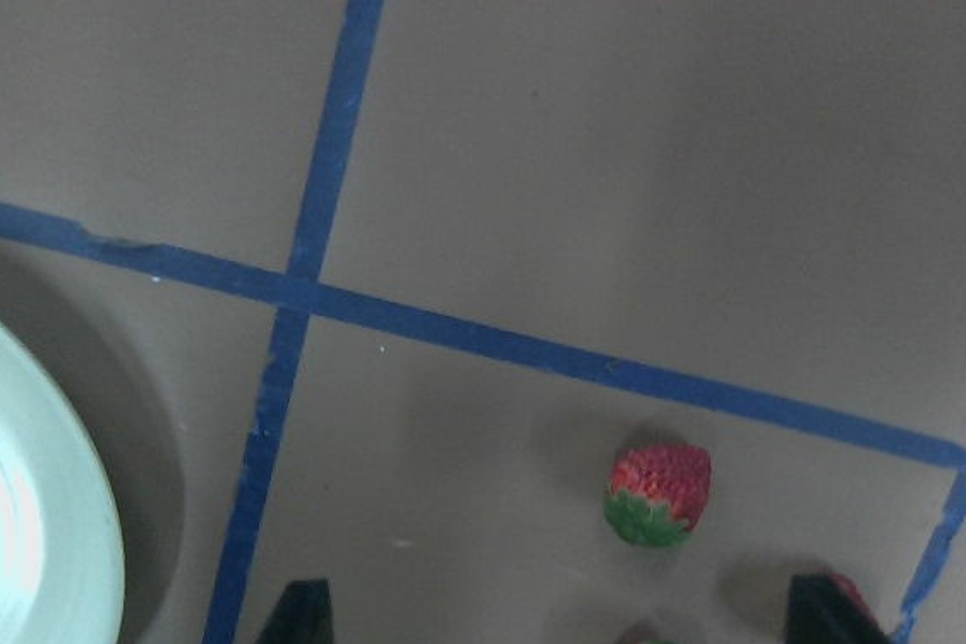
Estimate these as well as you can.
fingertip distance (the plate at 30,550) ... 17.2 cm.
the strawberry at 654,498 range from camera ... 24.1 cm.
left or right the strawberry at 654,498 ... Right.
